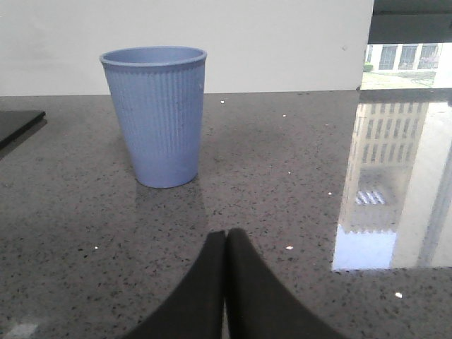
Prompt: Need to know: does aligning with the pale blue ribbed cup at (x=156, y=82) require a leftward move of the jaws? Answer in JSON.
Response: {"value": true}

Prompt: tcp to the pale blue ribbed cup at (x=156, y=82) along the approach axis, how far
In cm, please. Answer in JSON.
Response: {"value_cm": 15.0}

